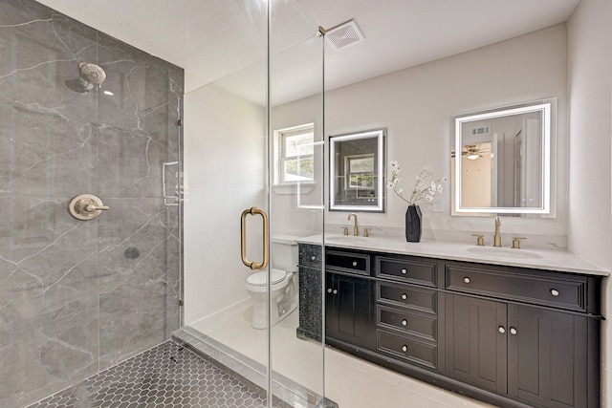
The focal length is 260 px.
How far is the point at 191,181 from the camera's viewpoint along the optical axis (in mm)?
2154

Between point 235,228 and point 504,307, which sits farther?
point 235,228

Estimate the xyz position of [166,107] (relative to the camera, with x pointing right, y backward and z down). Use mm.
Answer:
(-1114, -2049, -773)

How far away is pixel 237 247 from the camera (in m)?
2.04

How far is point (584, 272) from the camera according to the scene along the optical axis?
1.23 meters

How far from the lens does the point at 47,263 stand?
1.46 meters

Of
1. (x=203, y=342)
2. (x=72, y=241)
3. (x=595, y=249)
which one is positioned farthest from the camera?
(x=203, y=342)

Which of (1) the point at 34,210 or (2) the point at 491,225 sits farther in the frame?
(2) the point at 491,225

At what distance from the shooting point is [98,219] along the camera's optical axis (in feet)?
5.49

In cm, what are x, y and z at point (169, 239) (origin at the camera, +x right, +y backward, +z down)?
(-110, -206, 28)

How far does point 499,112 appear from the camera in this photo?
190cm

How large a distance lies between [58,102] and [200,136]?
0.87 meters

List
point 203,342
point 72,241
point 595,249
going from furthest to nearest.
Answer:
point 203,342 → point 72,241 → point 595,249

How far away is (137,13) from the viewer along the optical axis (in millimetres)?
1541

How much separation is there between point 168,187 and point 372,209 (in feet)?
5.87

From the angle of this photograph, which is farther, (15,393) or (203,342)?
(203,342)

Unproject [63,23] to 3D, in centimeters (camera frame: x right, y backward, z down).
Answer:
(-142, -150, -106)

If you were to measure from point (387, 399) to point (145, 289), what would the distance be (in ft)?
5.93

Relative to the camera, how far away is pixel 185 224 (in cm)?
214

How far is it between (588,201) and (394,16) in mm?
1546

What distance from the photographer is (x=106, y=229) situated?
171 cm

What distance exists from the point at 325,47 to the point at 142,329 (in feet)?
8.26

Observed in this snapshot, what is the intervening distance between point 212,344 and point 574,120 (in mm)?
2816
